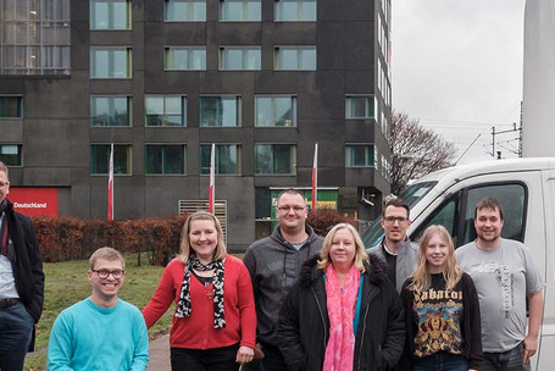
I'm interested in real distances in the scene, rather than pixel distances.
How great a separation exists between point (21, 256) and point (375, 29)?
5238cm

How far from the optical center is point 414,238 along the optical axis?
6.17 m

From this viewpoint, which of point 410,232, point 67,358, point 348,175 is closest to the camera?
point 67,358

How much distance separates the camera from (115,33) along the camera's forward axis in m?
59.0

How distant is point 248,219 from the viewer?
56387 mm

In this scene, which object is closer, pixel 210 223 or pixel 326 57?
pixel 210 223

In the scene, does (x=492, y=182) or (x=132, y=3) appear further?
(x=132, y=3)

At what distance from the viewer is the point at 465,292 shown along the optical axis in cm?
528

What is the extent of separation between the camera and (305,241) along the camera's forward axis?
5820 mm

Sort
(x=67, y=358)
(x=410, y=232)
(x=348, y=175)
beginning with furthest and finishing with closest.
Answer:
1. (x=348, y=175)
2. (x=410, y=232)
3. (x=67, y=358)

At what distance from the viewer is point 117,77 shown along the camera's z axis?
2321 inches

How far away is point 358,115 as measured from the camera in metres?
55.6

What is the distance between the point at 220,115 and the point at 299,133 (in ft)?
17.1

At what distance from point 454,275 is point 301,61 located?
170ft

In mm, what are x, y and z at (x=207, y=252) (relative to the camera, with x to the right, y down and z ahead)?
(-420, 420, 5518)

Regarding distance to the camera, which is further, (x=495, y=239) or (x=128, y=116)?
(x=128, y=116)

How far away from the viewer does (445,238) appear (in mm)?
5350

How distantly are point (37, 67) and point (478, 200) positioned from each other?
70.2 m

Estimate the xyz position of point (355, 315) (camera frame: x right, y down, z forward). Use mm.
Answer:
(471, 785, 5200)

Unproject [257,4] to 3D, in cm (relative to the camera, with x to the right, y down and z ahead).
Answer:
(-104, -1144, 5746)

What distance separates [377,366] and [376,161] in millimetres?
50814

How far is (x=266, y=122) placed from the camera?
56.6 meters

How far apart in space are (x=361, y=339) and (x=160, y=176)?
53.2m
